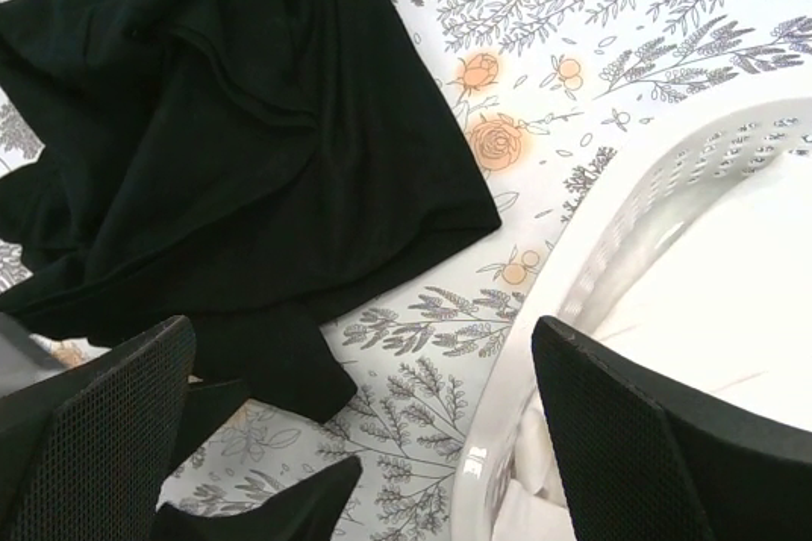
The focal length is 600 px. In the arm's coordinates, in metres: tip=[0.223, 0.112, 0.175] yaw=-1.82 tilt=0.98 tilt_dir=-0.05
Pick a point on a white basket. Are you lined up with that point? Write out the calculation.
White basket: pixel (721, 135)
Going straight down, the gripper lands at: (457, 317)
Offset right in the picture ≈ 0.107 m
Offset up in the picture ≈ 0.070 m
Picture right, in the arm's axes = (cos(yaw), sin(yaw)) = (cos(-1.82), sin(-1.82)) = (-0.247, -0.969)
Picture up, in the arm's axes = (-sin(yaw), cos(yaw)) = (0.969, -0.247)
Move = offset right × picture right + offset up × picture up = 0.107 × (-0.247, -0.969) + 0.070 × (0.969, -0.247) = (0.041, -0.121) m
Goal = tip + move = (0.223, 0.112) + (0.041, -0.121) = (0.264, -0.009) m
Length of the move = √(0.041² + (-0.121)²) = 0.128 m
Lined up (within 0.02 m)? 0.128 ≥ 0.02, so no
